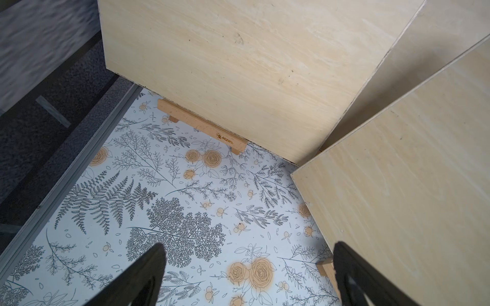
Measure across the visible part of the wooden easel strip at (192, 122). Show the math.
Actual size ≈ 19.0 cm
Edges: (157, 104), (244, 148)
Size in pixels = √((244 − 157)² + (148 − 104)²) = 97 px
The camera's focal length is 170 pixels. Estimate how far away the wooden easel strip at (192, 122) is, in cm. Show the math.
Distance from the camera = focal length × actual size / size in pixels = 170 × 19.0 / 97 = 33.3 cm
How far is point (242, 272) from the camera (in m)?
0.292
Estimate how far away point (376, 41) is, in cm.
22.1
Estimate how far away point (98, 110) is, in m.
0.383
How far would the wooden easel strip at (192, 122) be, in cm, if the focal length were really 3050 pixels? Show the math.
Distance from the camera = focal length × actual size / size in pixels = 3050 × 19.0 / 97 = 597.4 cm
